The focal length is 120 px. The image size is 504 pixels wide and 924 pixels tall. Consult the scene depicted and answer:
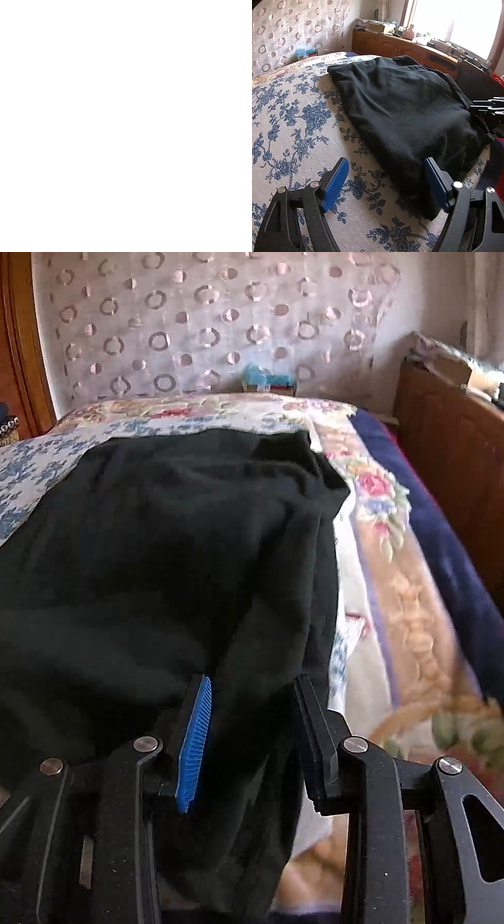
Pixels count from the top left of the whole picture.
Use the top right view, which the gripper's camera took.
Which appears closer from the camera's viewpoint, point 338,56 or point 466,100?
point 466,100

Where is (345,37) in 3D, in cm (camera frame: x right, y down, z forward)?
(-58.4, -151.7, 171.8)

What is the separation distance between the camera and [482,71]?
1.534 ft

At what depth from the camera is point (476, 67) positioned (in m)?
0.487

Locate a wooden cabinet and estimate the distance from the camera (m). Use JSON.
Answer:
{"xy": [394, 46], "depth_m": 1.345}

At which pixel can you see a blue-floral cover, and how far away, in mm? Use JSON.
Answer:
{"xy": [277, 124], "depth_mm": 150}

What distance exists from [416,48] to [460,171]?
142.2 centimetres

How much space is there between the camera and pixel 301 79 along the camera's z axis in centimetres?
24.9

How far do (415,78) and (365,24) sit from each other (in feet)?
6.612

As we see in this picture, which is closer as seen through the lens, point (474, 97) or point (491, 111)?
point (491, 111)

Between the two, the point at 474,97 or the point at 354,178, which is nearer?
the point at 354,178

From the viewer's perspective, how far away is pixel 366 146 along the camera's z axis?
0.149 meters

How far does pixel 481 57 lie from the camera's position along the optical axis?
0.950 meters

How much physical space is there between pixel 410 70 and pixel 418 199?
0.264 meters

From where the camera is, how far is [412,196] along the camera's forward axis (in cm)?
10.8

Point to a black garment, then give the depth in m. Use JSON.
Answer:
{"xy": [405, 113], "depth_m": 0.174}

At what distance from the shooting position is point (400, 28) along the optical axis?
1.428m

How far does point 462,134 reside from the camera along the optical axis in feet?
0.489

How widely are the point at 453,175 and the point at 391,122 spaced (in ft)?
0.351

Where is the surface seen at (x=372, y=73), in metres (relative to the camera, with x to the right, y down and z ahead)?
(-0.011, -0.111, 0.246)
